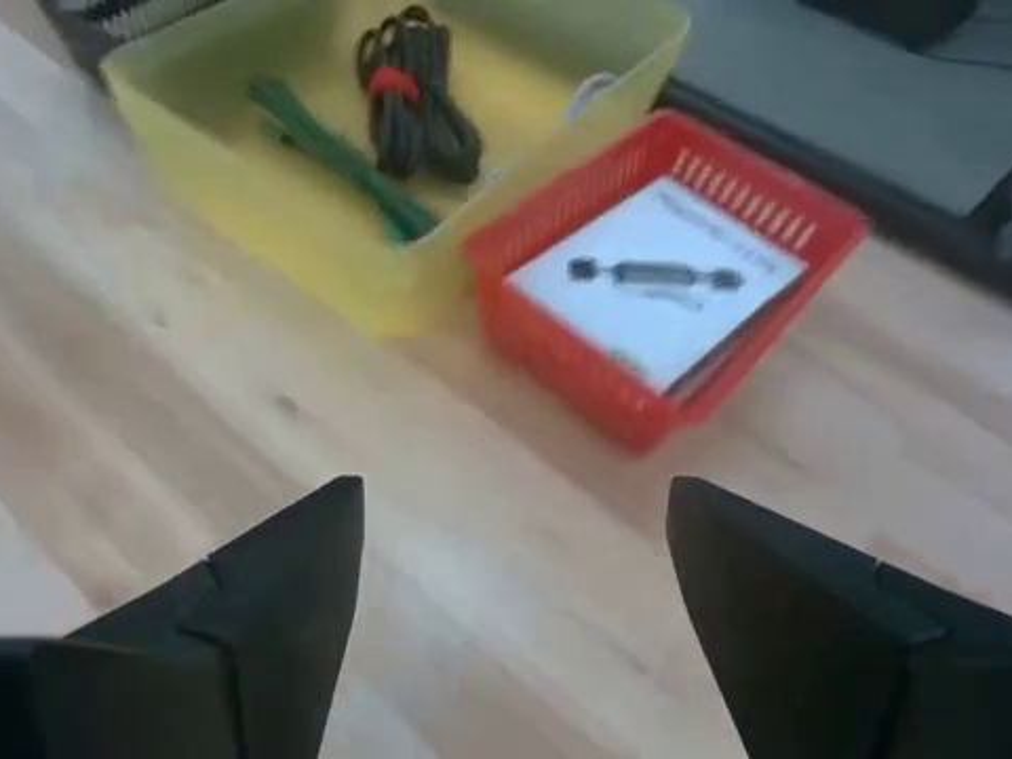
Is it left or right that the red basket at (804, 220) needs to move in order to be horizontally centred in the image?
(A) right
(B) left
(B) left
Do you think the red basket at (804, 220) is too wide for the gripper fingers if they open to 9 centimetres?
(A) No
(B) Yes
(B) Yes
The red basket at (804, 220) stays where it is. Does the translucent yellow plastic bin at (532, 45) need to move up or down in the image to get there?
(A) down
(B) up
(A) down
